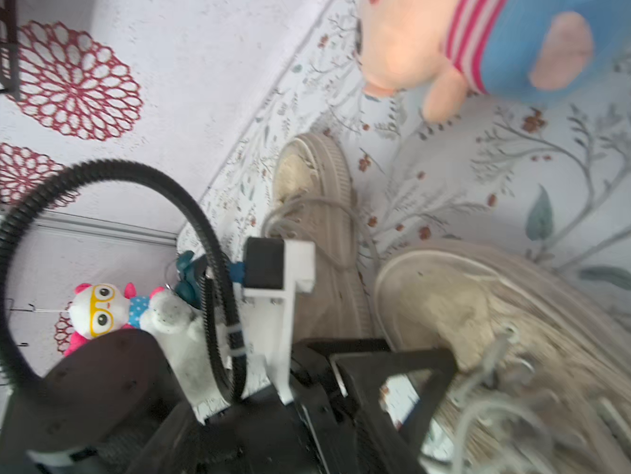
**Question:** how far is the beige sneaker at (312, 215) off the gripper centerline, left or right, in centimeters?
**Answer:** right 3 centimeters

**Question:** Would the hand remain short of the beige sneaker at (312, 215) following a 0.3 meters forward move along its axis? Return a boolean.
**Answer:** false

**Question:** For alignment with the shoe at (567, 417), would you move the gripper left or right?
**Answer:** right

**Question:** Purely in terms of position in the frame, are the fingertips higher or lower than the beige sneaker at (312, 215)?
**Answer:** lower

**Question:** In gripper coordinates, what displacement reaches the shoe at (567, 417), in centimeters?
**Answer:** right 13 centimeters; down 4 centimeters; forward 3 centimeters

